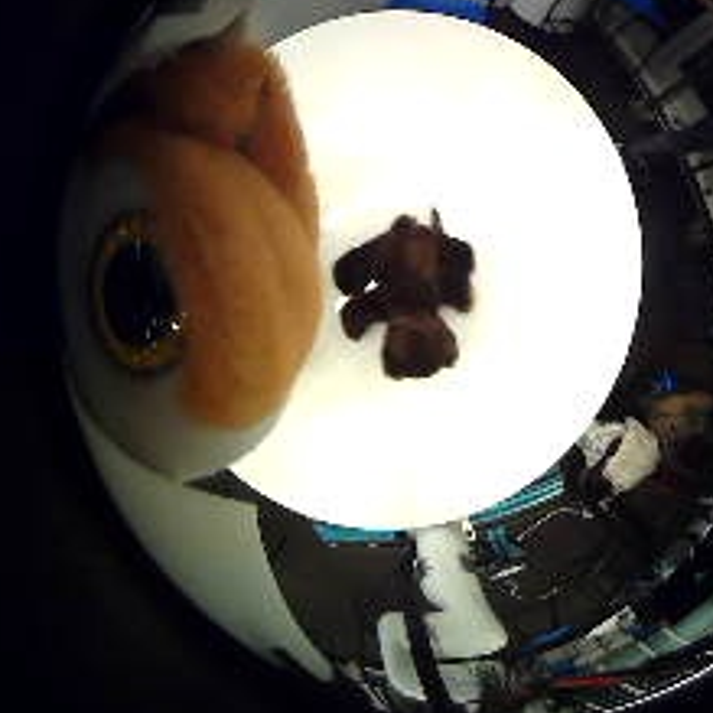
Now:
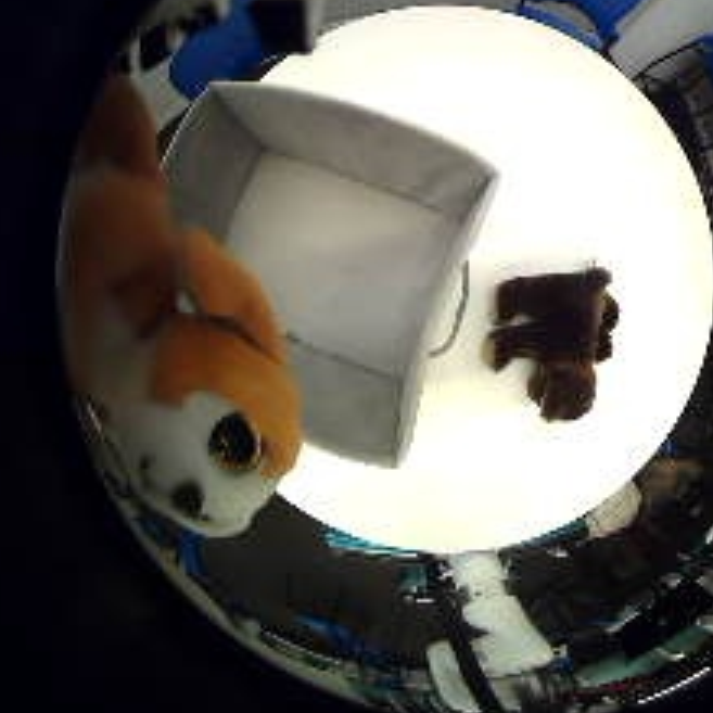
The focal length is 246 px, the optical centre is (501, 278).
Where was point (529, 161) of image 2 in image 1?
[359, 142]
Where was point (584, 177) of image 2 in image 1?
[419, 134]
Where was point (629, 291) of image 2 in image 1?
[499, 228]
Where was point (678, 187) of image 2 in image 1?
[553, 106]
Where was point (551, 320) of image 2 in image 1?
[385, 279]
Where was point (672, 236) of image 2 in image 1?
[550, 157]
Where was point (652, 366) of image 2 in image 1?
[559, 301]
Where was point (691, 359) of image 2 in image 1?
[621, 284]
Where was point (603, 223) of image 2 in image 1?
[449, 169]
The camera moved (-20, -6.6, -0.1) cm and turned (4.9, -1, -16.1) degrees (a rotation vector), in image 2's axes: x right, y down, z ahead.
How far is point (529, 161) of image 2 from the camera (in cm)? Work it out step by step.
Same point in image 1: (359, 142)
Lens distortion: too large to triangulate
Estimated depth ~ 35.5 cm
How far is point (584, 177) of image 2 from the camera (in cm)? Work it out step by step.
Same point in image 1: (419, 134)
Lens distortion: too large to triangulate
Estimated depth ~ 38.3 cm
